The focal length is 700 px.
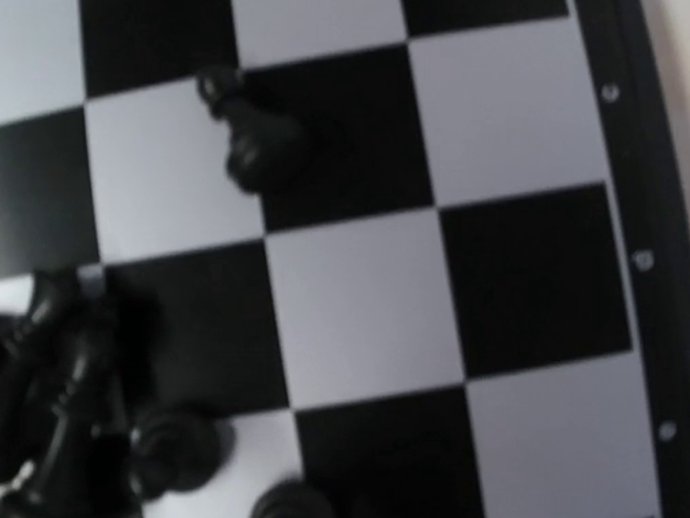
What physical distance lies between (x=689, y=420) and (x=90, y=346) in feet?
0.358

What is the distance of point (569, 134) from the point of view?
0.404 feet

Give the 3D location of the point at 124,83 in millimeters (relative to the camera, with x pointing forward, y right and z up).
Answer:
(130, -43, 34)

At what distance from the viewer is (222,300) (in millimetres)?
126

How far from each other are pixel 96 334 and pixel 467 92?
80 millimetres

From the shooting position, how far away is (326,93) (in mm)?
127

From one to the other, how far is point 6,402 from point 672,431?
0.398 feet

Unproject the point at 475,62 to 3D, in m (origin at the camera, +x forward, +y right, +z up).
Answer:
(0.125, 0.024, 0.037)

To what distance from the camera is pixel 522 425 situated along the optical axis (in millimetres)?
121

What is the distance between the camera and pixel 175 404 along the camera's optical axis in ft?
0.413

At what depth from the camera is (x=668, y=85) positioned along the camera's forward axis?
0.452ft

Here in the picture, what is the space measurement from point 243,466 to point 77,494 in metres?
0.030

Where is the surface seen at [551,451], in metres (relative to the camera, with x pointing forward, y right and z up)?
(0.121, 0.037, -0.035)

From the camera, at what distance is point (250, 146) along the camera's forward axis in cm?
11.2

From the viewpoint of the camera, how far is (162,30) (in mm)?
130

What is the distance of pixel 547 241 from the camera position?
123 mm

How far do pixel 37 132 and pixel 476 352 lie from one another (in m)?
0.094

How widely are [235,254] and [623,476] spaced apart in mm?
83
